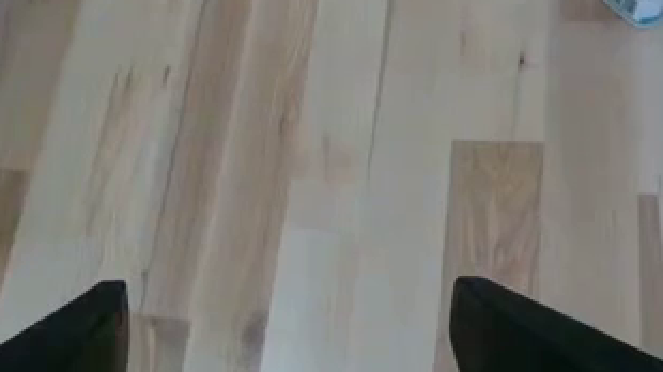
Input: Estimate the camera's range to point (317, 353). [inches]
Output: 14.2
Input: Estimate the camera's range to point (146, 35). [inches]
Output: 18.0
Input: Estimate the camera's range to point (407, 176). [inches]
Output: 15.3
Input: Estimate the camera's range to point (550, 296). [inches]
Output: 14.0
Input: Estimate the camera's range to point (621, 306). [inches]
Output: 13.7
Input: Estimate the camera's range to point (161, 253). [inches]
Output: 15.6
